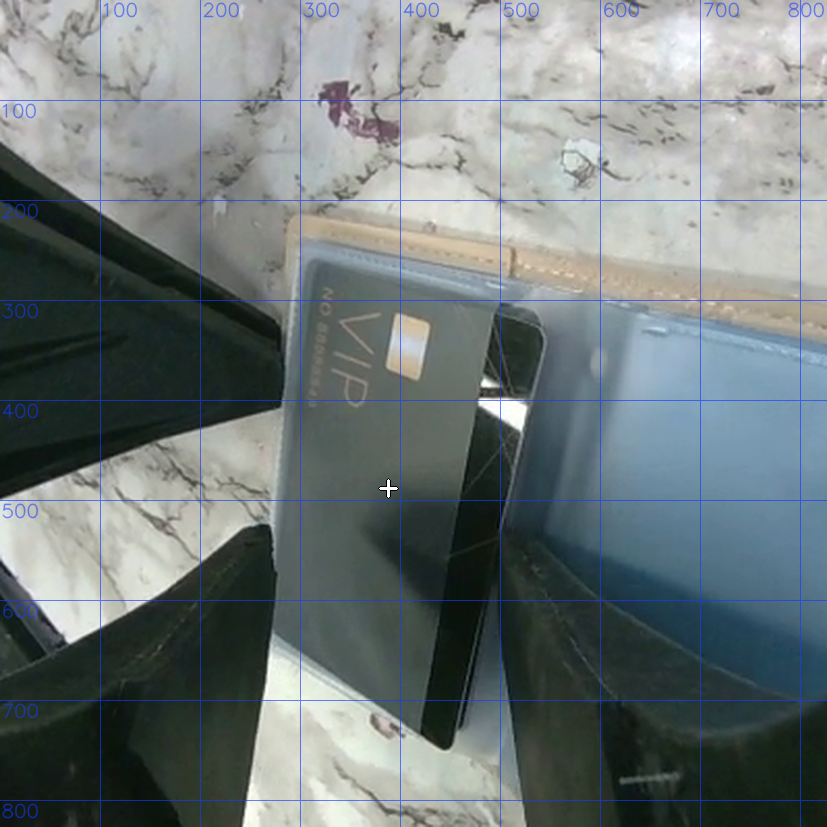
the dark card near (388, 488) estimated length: 92 mm
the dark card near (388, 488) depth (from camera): 161 mm
